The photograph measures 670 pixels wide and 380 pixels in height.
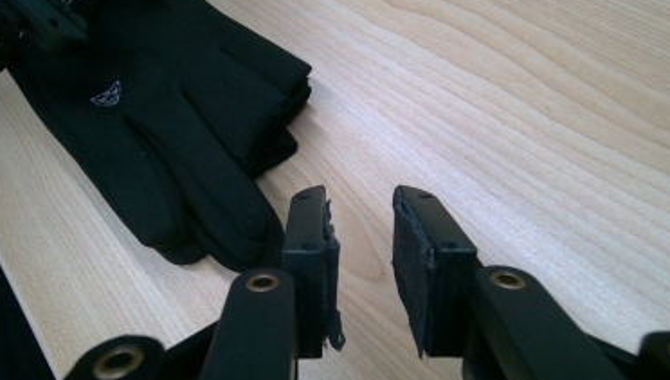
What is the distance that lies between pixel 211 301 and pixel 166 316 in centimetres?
1.9

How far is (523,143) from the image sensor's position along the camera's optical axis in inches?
6.53

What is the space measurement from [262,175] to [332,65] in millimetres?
68

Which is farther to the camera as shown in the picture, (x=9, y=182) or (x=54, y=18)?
(x=9, y=182)

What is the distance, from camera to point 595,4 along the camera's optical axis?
192 millimetres

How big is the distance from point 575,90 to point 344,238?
0.397ft

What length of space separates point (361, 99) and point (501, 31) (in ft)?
0.255

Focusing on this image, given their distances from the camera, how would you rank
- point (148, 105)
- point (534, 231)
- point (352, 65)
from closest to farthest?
point (534, 231)
point (148, 105)
point (352, 65)

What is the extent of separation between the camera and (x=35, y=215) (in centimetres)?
18.2

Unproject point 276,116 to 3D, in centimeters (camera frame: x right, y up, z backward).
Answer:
(-2.5, 3.1, -16.5)

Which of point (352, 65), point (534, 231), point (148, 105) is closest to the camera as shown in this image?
point (534, 231)

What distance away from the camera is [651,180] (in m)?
0.152

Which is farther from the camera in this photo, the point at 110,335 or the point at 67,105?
the point at 67,105

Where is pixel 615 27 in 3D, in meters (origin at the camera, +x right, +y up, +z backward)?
(0.131, 0.076, -0.185)

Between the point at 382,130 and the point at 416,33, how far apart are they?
61 millimetres

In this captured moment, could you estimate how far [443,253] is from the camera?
0.072 meters

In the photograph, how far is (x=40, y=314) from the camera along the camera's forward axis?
16.0 centimetres

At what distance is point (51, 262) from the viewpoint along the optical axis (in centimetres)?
17.0

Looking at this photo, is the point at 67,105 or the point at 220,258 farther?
the point at 67,105

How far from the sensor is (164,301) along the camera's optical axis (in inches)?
6.14

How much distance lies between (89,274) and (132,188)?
1.80 inches

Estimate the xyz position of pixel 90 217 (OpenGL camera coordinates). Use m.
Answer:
(-0.113, -0.012, -0.178)

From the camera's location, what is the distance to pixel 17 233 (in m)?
0.179
